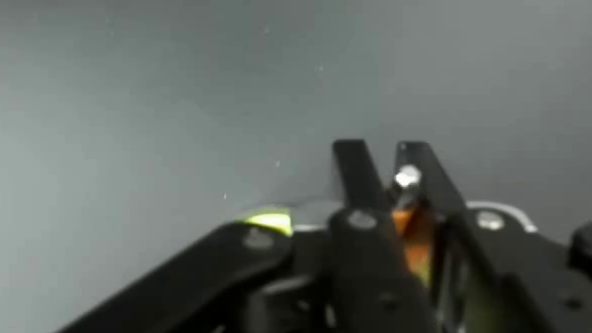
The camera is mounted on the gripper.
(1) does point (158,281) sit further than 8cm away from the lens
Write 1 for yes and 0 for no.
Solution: 1
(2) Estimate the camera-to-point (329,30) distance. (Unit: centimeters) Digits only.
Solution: 46.0
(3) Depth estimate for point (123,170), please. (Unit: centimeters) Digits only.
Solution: 45.5
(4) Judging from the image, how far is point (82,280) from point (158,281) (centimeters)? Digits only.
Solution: 36.6
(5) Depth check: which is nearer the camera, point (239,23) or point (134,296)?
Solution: point (134,296)
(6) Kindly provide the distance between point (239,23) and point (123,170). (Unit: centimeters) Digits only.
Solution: 11.7
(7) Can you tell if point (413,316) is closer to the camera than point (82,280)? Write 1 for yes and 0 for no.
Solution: 1
